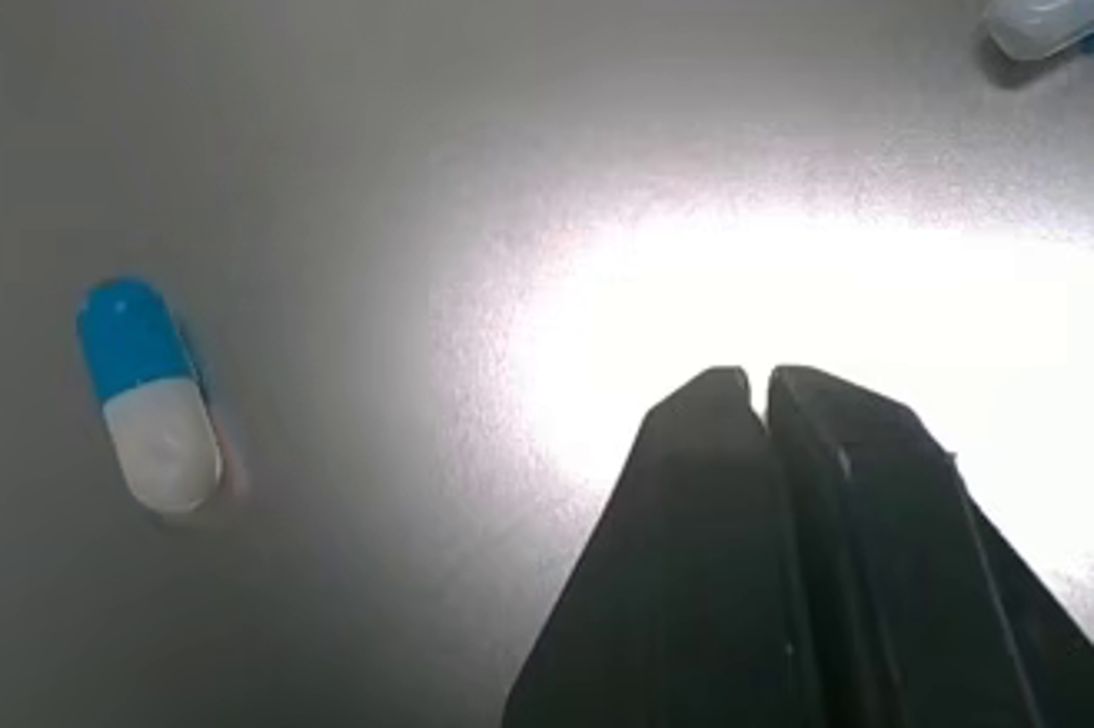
the blue-white capsule near x=134, y=350 size along longest axis: 0.8in
measured depth of the blue-white capsule near x=134, y=350: 4.1in
